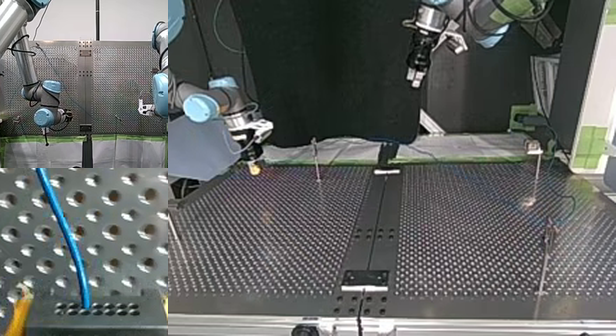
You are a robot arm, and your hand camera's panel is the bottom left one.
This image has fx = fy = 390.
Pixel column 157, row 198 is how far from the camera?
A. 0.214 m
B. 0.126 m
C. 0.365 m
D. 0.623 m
A. 0.214 m
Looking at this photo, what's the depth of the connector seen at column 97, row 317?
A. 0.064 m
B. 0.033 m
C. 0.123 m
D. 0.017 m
C. 0.123 m
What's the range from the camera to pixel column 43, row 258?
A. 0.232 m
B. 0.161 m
A. 0.232 m
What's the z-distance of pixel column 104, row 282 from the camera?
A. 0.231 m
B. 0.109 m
A. 0.231 m
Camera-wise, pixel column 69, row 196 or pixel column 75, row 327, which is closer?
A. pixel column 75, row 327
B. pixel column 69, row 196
A. pixel column 75, row 327
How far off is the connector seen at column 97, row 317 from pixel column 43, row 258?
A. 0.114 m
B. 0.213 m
A. 0.114 m
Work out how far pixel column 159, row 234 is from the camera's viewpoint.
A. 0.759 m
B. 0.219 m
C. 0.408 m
B. 0.219 m
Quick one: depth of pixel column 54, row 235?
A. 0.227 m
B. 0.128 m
A. 0.227 m
